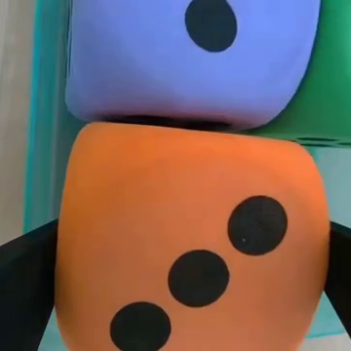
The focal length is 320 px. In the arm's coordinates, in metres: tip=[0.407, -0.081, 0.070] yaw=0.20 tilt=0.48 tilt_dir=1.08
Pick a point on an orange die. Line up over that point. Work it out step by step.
Orange die: pixel (193, 242)
Spot straight below the gripper: (187, 232)
Offset right in the image: about -0.009 m
Offset up in the image: about 0.002 m
Image right, in the arm's axes = (cos(yaw), sin(yaw)) = (cos(0.20), sin(0.20)) = (0.980, 0.199)
Image up, in the arm's axes = (-sin(yaw), cos(yaw)) = (-0.199, 0.980)
Move = offset right * image right + offset up * image up = -0.009 * (0.980, 0.199) + 0.002 * (-0.199, 0.980) = (-0.009, 0.000) m
Target = tip + move = (0.407, -0.081) + (-0.009, 0.000) = (0.398, -0.081) m
Length of the move = sqrt((-0.009)^2 + 0.000^2) = 0.009 m
Lined up before the move (within 0.02 m)? 0.009 < 0.02, so yes
